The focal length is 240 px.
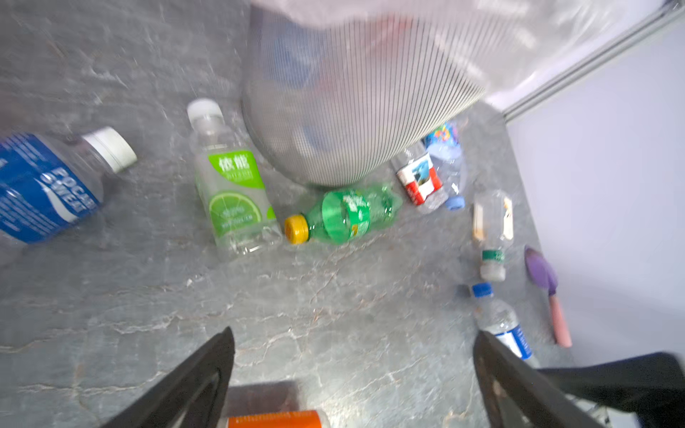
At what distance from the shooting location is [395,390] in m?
0.31

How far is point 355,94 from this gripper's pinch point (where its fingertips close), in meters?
0.16

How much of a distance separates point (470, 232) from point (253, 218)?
1.435ft

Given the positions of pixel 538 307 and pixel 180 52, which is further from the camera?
pixel 538 307

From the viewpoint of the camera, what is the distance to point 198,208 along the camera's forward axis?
0.26m

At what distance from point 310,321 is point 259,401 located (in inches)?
3.22

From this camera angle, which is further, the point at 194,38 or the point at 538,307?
the point at 538,307

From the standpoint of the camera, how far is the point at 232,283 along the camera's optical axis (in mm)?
251

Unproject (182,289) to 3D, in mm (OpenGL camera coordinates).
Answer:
(-155, -70, -228)

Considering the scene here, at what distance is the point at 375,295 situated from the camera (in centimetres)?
33.4

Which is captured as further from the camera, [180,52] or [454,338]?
[454,338]

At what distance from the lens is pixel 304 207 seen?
319 mm

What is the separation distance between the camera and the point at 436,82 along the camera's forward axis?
6.44 inches

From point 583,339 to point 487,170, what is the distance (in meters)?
0.44

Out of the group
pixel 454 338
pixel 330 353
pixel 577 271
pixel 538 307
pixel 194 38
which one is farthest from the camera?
pixel 577 271

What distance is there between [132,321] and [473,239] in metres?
0.53

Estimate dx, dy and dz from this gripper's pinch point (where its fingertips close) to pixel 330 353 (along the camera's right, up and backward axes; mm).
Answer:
(-17, -105, -185)

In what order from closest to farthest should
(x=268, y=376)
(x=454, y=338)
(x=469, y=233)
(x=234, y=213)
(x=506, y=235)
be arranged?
(x=234, y=213) < (x=268, y=376) < (x=454, y=338) < (x=506, y=235) < (x=469, y=233)

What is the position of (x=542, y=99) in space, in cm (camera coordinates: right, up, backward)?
(57.9, 30.8, -70.7)

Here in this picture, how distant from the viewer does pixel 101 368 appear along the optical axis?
189mm

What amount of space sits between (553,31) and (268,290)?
28.9 cm

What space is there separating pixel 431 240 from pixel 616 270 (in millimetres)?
490

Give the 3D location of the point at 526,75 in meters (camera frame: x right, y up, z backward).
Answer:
(0.103, 0.072, -0.137)

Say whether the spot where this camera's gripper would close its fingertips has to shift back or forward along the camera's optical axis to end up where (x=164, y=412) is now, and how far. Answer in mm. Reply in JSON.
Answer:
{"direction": "back", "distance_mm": 32}

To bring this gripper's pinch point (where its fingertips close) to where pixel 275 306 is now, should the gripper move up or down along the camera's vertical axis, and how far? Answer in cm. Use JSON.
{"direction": "down", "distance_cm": 4.8}

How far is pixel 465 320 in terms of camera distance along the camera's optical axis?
0.41 metres

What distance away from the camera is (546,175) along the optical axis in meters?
0.69
